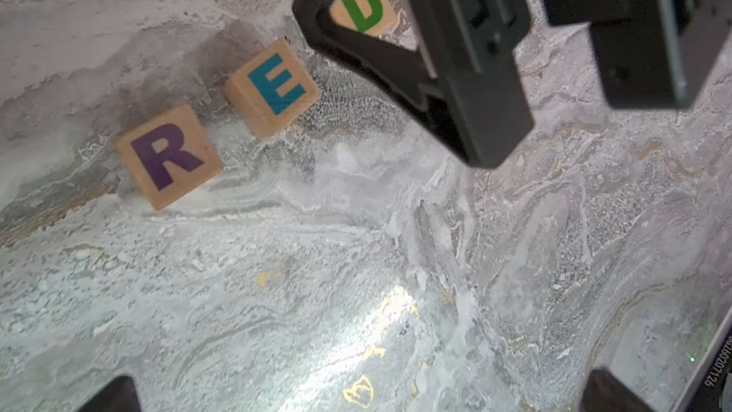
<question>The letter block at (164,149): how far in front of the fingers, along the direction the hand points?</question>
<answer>About 88 millimeters, forward only.</answer>
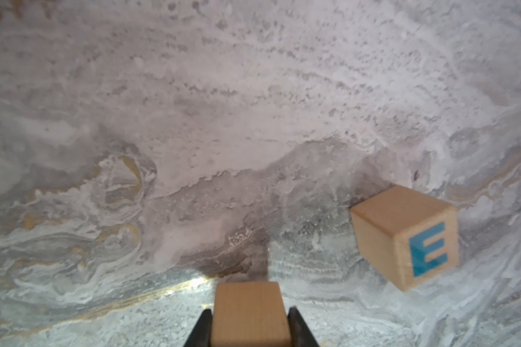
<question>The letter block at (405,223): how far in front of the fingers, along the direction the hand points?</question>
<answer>About 12 millimeters, forward only.</answer>
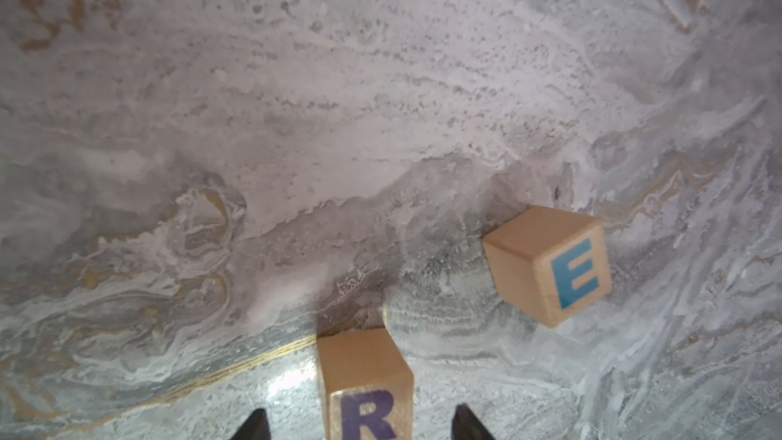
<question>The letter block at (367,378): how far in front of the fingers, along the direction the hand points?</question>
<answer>About 10 millimeters, forward only.</answer>
